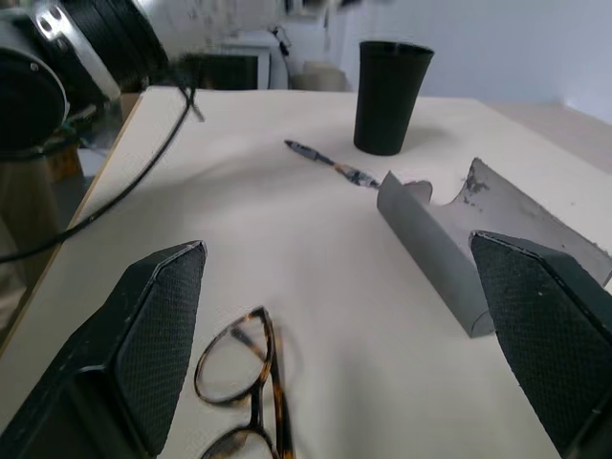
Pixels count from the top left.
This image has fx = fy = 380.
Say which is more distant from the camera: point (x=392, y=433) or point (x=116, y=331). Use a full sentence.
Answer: Of the two, point (x=392, y=433) and point (x=116, y=331), the farther is point (x=392, y=433).
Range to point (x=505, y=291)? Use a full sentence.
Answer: The range from the camera to point (x=505, y=291) is 8.5 centimetres.
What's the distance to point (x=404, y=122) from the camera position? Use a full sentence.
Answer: Point (x=404, y=122) lies at roughly 46.6 centimetres from the camera.
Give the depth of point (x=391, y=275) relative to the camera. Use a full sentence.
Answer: The camera is separated from point (x=391, y=275) by 29.3 centimetres.
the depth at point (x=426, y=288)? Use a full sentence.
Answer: In camera coordinates, point (x=426, y=288) has a depth of 28.4 centimetres.
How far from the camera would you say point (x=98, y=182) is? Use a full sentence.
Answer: The picture puts point (x=98, y=182) at a depth of 36.2 centimetres.
